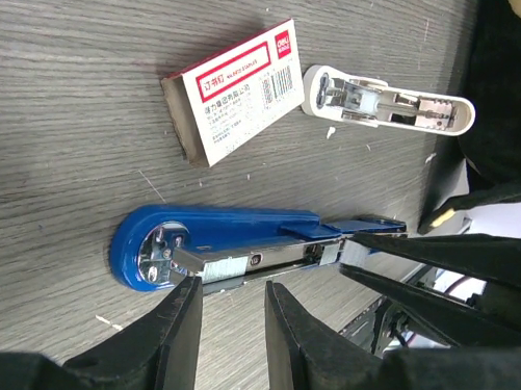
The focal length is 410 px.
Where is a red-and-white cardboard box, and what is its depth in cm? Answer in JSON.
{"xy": [224, 98], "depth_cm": 16.0}
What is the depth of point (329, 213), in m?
0.30
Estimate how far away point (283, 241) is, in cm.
21.1
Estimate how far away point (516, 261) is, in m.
0.17
